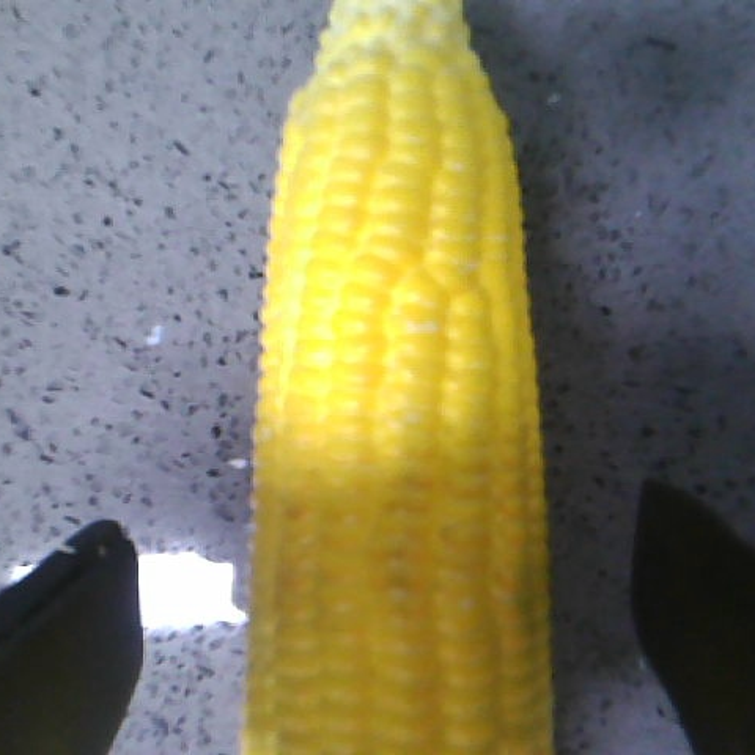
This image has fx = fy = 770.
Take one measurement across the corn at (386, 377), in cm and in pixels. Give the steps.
Physical span ≈ 4.4 cm
Opposite edges: (260, 377), (535, 377)
Apparent span = 535 − 260 = 275 px
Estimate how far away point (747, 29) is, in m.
0.15
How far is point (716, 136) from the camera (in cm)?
15.3
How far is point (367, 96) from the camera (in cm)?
11.9
